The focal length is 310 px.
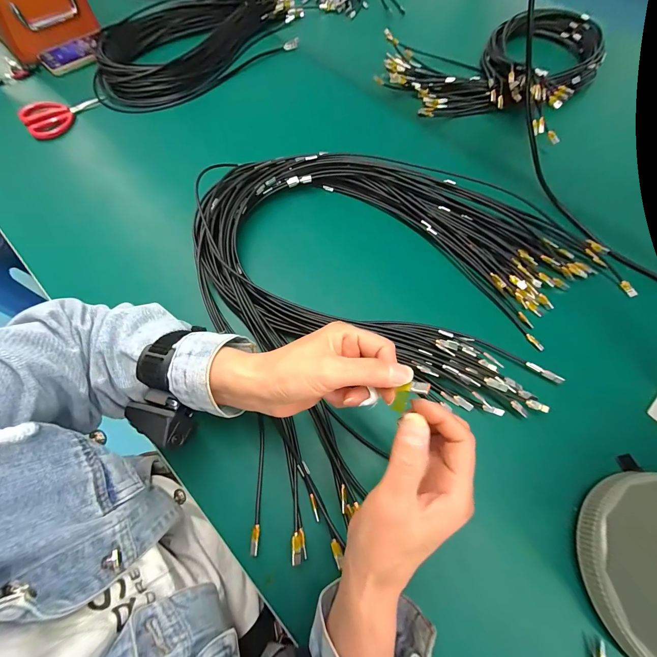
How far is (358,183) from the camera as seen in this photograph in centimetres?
46.4

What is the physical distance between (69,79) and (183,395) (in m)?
0.783

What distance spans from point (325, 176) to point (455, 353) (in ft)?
1.053

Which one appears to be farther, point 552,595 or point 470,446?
point 552,595

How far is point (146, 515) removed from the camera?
261mm

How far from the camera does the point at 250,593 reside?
343 millimetres

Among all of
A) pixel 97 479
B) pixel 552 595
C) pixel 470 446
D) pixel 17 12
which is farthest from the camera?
pixel 17 12

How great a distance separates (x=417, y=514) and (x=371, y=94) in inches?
27.68

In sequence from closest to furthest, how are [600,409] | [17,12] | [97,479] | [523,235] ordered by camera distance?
[97,479]
[600,409]
[523,235]
[17,12]

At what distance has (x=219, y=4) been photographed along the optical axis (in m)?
0.676

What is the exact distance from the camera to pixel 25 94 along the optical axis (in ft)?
1.985

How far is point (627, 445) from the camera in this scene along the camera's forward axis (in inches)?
12.77

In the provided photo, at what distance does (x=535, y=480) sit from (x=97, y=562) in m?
0.401

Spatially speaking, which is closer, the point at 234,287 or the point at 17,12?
the point at 234,287

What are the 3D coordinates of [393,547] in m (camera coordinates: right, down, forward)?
(0.037, 0.125, 0.174)

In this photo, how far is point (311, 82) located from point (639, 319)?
700 mm

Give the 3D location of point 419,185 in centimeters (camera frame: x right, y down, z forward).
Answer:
(13.1, -20.5, 44.0)

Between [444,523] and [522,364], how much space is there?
248mm

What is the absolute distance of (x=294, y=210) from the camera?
0.470m

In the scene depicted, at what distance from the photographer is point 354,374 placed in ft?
0.650

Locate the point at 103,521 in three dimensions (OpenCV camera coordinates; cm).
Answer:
(-15.9, 13.7, 21.7)

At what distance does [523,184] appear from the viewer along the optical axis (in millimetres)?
526

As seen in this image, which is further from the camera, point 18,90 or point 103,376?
point 18,90
